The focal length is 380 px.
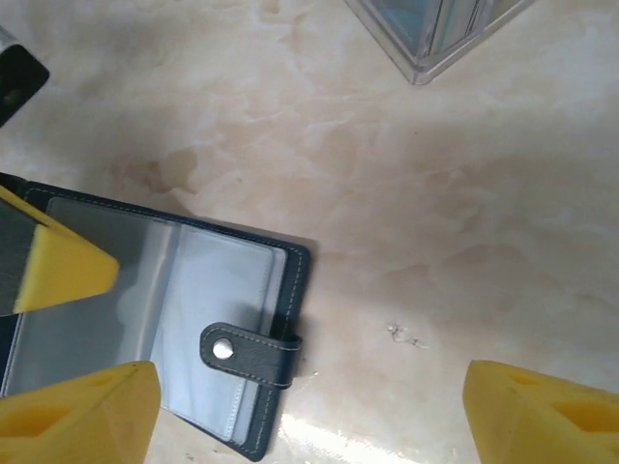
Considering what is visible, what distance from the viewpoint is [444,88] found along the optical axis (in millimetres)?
165

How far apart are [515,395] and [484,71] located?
137 millimetres

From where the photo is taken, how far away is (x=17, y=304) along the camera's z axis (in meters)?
0.14

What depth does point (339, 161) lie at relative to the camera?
182 mm

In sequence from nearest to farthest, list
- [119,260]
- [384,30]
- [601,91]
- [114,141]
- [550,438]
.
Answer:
[550,438] → [601,91] → [384,30] → [119,260] → [114,141]

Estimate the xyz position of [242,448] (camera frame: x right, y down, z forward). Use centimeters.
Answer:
(-3.2, 10.1, 18.0)

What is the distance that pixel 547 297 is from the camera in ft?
0.46

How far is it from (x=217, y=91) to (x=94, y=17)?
14.8 centimetres

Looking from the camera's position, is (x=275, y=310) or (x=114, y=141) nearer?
(x=275, y=310)

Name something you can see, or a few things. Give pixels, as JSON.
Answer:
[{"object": "clear box", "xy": [418, 56]}]

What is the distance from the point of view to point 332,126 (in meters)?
0.19

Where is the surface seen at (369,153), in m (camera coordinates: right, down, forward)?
(0.028, -0.038, 0.176)

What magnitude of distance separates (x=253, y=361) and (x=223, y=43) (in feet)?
0.59

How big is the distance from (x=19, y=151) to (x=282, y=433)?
0.995ft

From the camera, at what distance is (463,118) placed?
160 millimetres

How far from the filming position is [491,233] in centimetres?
15.0

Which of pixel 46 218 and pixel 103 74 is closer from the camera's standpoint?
pixel 46 218

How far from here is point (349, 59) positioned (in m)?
0.19
